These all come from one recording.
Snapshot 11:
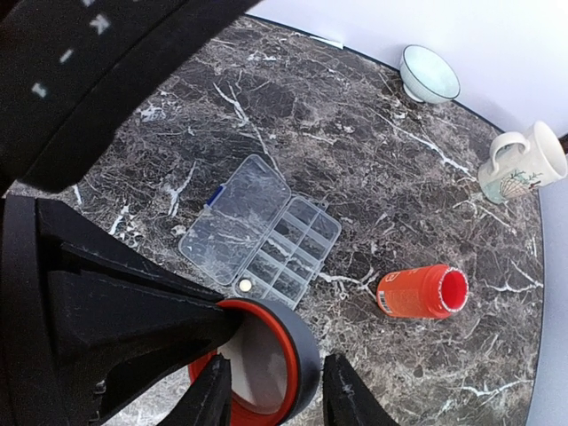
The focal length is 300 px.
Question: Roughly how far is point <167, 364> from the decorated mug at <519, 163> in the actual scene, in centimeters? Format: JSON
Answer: {"answer_cm": 47.4}

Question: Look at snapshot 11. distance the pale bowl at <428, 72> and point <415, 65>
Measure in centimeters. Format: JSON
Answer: {"answer_cm": 2.9}

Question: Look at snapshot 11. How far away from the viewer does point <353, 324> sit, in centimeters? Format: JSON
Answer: {"answer_cm": 31.7}

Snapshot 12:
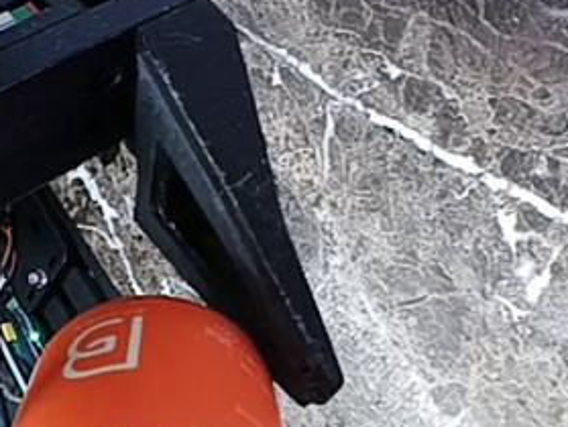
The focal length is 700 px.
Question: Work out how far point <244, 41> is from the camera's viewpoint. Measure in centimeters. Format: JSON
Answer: {"answer_cm": 40.0}

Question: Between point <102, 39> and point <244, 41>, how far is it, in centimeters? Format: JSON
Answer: {"answer_cm": 28.2}

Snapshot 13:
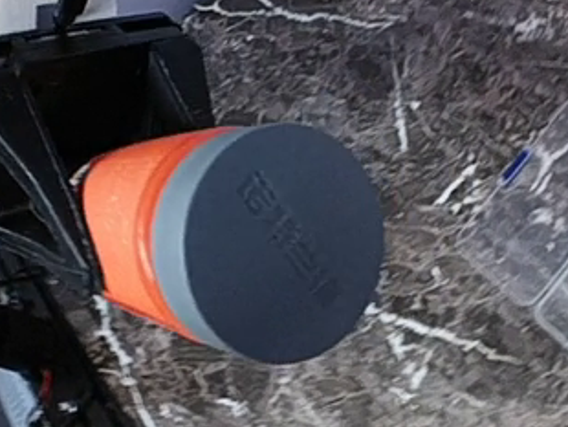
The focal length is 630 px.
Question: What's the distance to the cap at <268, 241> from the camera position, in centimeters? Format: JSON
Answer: {"answer_cm": 12.7}

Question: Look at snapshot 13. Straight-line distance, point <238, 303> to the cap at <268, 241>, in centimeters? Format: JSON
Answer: {"answer_cm": 1.4}

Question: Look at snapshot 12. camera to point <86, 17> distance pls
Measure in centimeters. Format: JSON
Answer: {"answer_cm": 12.9}

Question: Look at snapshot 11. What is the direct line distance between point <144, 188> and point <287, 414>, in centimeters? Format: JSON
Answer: {"answer_cm": 29.4}

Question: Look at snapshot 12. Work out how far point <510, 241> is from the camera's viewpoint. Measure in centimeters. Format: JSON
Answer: {"answer_cm": 30.7}

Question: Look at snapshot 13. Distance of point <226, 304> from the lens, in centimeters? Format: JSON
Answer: {"answer_cm": 12.2}

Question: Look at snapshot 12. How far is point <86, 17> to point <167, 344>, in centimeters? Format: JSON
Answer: {"answer_cm": 6.5}

